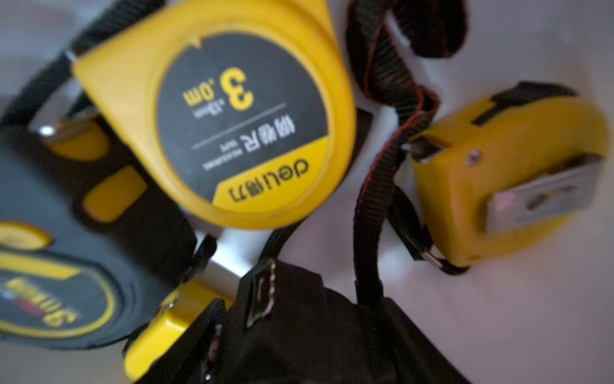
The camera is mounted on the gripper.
Measure how far the surface at [487, 229] and the surface at [449, 134] are from each other. Give it in centimetres. 3.6
the surface at [303, 252] further than 8cm from cam yes
Between the surface at [522, 190] and the surface at [303, 252], how far is it in centimetres? 8.5
Estimate the camera's range to the surface at [449, 134]. Give it in centimetres. 6.9
